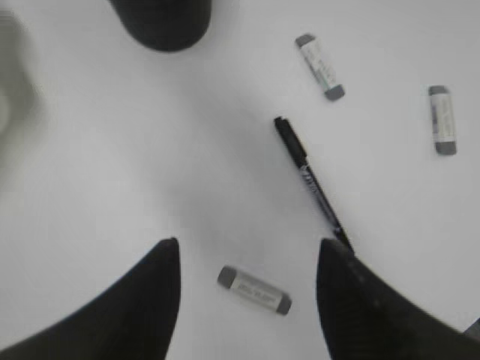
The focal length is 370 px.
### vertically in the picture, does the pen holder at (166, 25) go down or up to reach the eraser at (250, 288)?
Down

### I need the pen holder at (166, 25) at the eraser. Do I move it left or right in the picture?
Right

